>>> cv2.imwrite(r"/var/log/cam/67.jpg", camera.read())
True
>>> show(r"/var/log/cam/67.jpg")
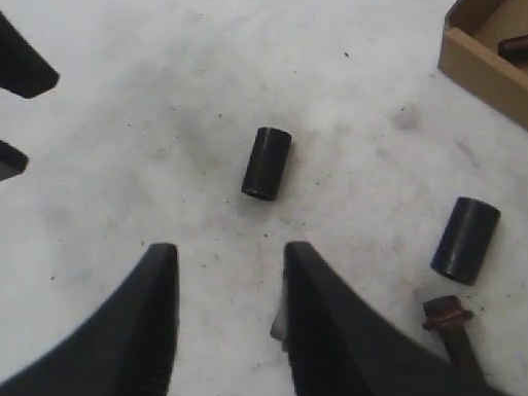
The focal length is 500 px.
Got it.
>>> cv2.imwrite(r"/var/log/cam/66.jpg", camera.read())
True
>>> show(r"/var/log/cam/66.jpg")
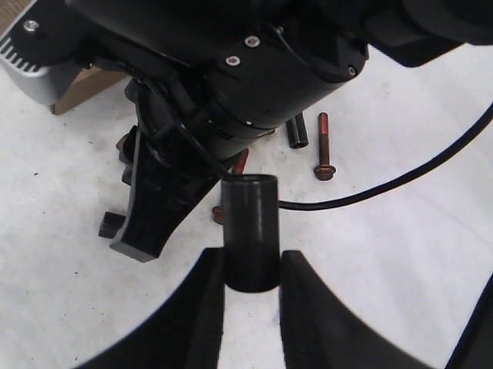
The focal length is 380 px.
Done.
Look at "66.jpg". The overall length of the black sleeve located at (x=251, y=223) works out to 4 centimeters.
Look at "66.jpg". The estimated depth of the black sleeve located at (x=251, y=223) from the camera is 11 centimeters.
